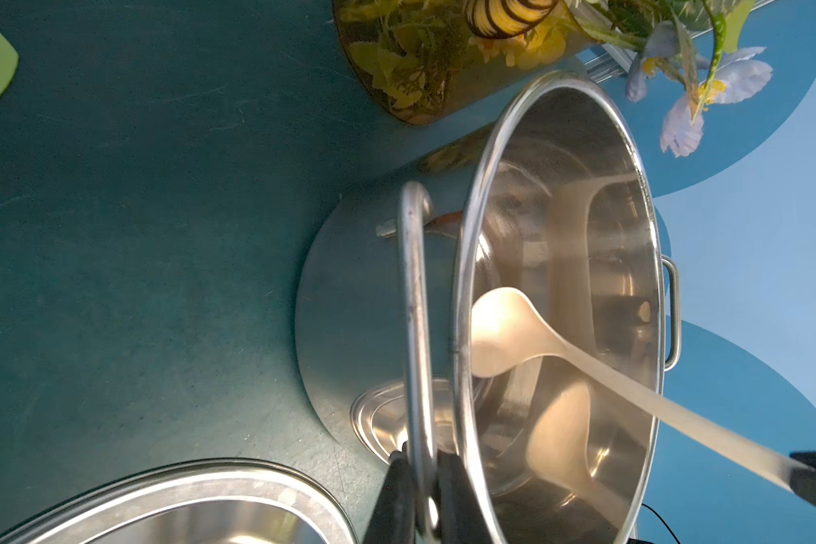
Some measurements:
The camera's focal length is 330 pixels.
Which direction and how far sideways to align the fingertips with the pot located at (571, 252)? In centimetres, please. right by 12.7
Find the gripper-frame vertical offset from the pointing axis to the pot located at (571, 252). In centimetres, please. down by 4.0
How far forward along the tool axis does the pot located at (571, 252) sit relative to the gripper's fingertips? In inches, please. 8.2
